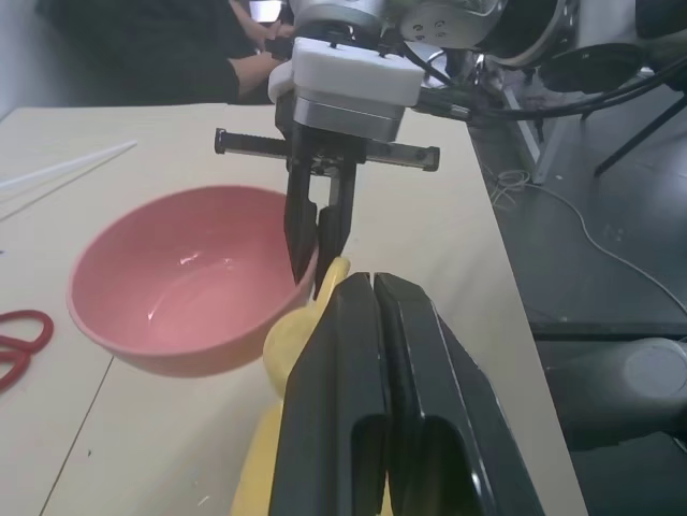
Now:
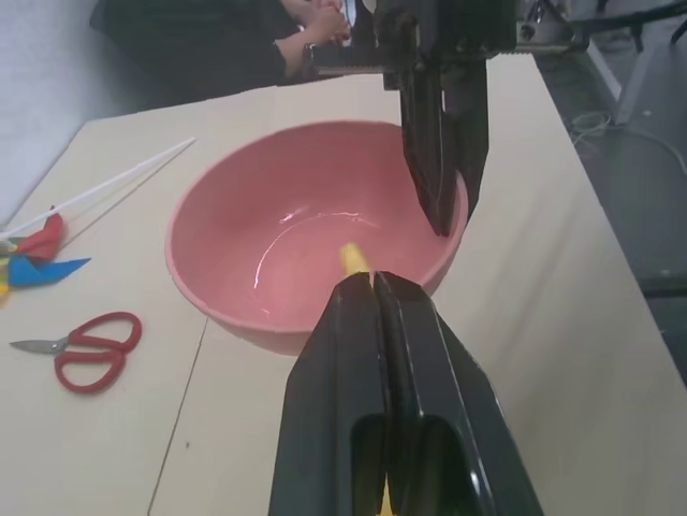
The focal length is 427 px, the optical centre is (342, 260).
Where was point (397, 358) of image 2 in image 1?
on the gripper
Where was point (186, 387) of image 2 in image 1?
[95, 393]
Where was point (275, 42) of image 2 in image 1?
[229, 60]
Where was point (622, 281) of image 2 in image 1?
[515, 322]
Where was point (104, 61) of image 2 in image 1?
[45, 49]
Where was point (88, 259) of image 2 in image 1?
[2, 252]
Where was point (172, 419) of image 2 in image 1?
[75, 426]
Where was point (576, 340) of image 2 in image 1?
hidden
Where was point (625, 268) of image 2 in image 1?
[518, 311]
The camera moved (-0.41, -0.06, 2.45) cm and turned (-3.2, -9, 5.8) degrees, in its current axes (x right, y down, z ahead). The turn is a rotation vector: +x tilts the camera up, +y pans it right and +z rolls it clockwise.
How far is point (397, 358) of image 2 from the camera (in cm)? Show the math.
Match in image 1: it moves with the camera, so can't triangulate
Estimated depth ≈ 6.6 cm
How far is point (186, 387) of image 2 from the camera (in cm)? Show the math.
Match in image 1: (95, 393)
Lens distortion: small
With the camera's turn undone = (95, 393) rotated by (3.2, 9, -5.8) degrees = (193, 378)
Parallax in y = 378 − 387 = -9 px, too small to triangulate
Estimated depth ≈ 37.9 cm
